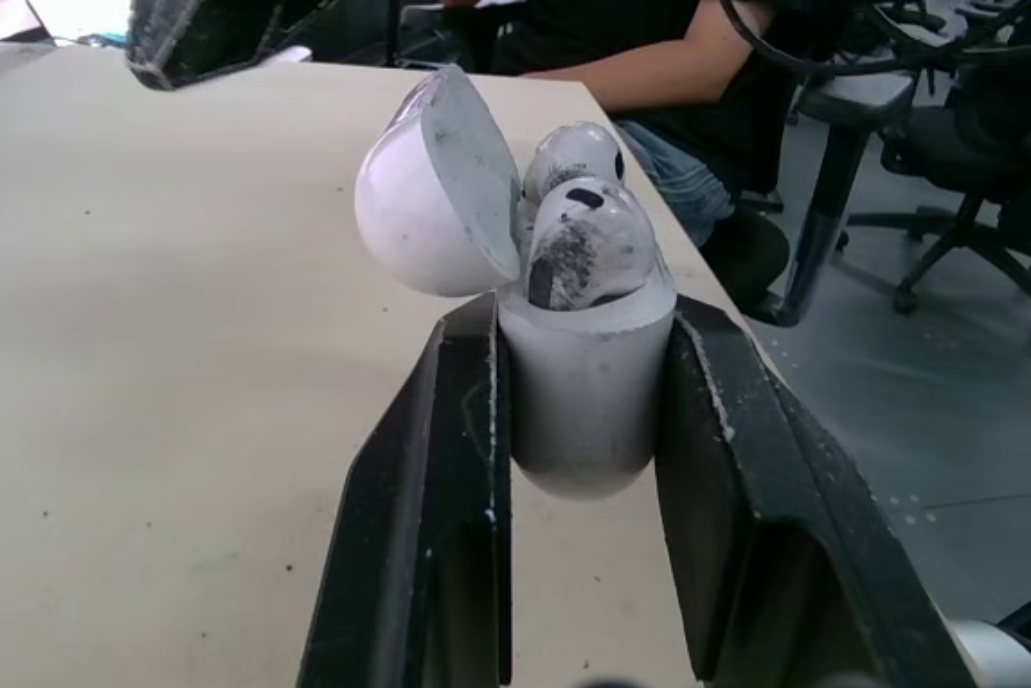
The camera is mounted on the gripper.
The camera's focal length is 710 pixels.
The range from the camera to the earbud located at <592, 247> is 7cm.
